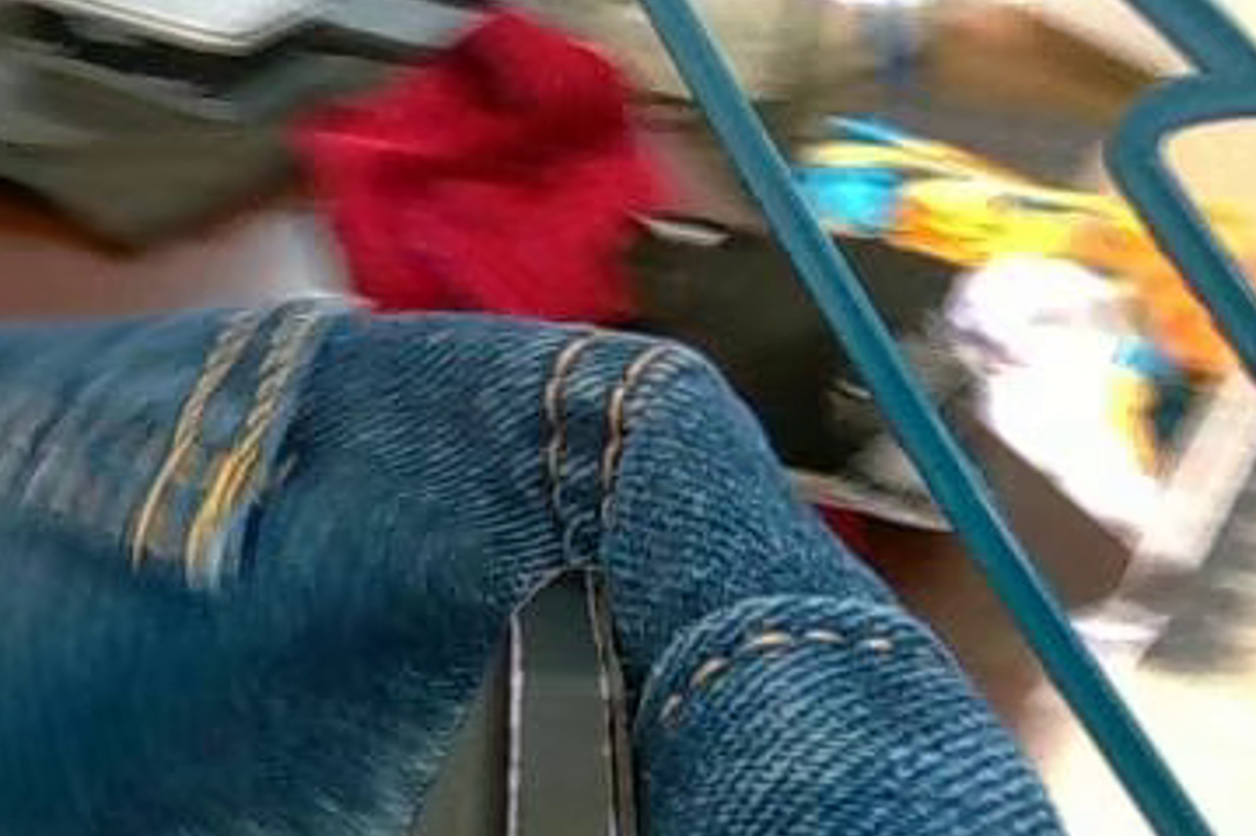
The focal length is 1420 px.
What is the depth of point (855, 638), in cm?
8.5
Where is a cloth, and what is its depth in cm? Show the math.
Pixel: (488, 183)
Opposite edges: (349, 252), (634, 136)
Size in pixels = sqrt((634 - 349)^2 + (252 - 136)^2) = 308 px
Real size ≈ 13.3 cm
Depth = focal length * real size / size in pixels = 1420 * 13.3 / 308 = 61.3 cm
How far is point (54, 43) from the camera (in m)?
0.73
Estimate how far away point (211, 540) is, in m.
0.13
